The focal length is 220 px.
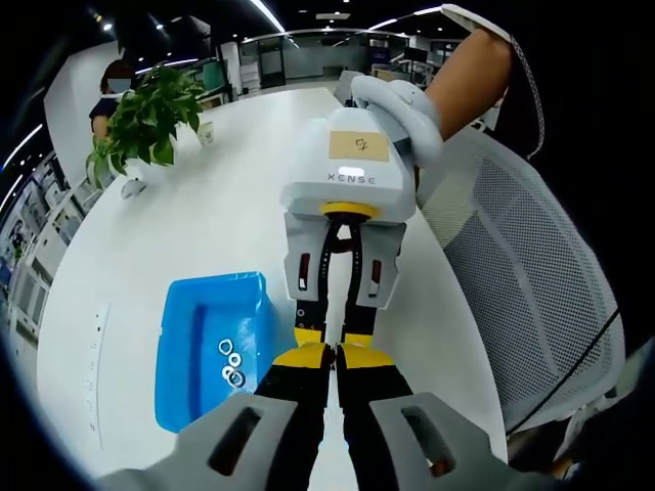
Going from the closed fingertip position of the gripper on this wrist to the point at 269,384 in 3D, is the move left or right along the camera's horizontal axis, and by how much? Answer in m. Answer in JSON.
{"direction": "left", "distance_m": 0.026}

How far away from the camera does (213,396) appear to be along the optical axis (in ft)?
0.529

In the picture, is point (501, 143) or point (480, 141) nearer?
point (501, 143)

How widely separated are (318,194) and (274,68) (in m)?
6.617

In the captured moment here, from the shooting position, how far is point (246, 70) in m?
3.995

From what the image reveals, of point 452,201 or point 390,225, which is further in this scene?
point 452,201

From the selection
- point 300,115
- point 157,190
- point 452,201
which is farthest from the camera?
point 300,115

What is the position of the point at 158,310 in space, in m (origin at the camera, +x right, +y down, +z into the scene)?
(-0.247, 0.092, 0.226)

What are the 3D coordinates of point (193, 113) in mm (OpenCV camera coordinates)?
(-355, -346, 396)

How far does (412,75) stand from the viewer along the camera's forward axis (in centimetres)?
362.9

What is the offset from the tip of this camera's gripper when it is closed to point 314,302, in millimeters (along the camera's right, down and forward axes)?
(-15, -19, 34)

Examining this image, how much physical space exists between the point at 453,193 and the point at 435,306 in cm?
20.2

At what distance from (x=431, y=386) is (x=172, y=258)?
0.401 meters

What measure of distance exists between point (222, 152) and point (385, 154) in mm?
616

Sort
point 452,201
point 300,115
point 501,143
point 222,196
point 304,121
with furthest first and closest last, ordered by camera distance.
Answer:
point 300,115 → point 304,121 → point 222,196 → point 452,201 → point 501,143

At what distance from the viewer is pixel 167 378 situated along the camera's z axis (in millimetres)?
136

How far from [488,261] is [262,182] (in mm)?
426

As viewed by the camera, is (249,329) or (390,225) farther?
(249,329)

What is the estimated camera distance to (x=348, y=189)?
0.084 m

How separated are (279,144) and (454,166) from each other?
17.27 inches

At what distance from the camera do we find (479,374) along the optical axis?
0.539 ft

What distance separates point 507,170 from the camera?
8.32 inches

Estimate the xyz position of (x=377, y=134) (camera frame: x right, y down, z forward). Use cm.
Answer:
(2.0, -4.9, 8.4)

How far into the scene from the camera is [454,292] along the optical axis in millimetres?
236

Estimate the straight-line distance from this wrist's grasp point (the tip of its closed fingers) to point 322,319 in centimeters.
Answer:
3.7

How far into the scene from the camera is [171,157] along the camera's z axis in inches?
15.16

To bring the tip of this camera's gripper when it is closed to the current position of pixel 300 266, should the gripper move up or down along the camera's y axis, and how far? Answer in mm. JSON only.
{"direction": "up", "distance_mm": 44}
